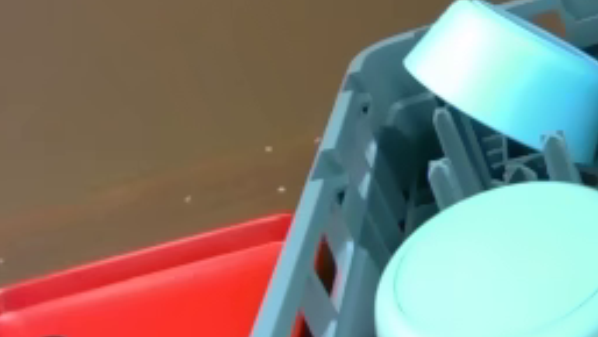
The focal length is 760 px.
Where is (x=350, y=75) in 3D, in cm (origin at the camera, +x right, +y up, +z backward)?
(3.2, 5.6, -45.8)

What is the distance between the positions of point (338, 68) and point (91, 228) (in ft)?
0.810

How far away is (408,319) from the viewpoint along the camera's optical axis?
0.834 feet

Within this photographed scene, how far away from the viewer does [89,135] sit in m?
0.726

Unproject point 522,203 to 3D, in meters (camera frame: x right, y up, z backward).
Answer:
(0.085, -0.014, -0.279)

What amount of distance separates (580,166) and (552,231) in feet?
0.442

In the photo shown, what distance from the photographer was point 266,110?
677 millimetres

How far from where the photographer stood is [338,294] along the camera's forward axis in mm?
335

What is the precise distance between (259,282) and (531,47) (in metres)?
0.233

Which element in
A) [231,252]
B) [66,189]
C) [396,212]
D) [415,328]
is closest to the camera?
[415,328]

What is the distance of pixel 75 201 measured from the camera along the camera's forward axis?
75.5 centimetres

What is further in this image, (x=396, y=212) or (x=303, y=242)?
(x=396, y=212)

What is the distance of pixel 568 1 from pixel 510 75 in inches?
4.65

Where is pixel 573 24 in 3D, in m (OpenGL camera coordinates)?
(0.172, 0.090, -0.447)

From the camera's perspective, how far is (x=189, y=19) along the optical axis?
0.648m

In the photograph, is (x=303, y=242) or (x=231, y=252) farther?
(x=231, y=252)

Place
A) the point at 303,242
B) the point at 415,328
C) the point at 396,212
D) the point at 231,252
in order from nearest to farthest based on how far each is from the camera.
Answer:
the point at 415,328
the point at 303,242
the point at 396,212
the point at 231,252

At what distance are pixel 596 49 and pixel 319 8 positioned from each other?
24.7 cm

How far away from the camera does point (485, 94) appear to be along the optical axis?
0.363 m

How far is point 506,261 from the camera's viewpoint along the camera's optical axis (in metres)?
0.257

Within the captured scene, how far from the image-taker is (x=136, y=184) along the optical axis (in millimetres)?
730

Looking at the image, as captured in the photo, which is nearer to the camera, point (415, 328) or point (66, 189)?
point (415, 328)

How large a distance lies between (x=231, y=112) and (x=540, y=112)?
371 mm
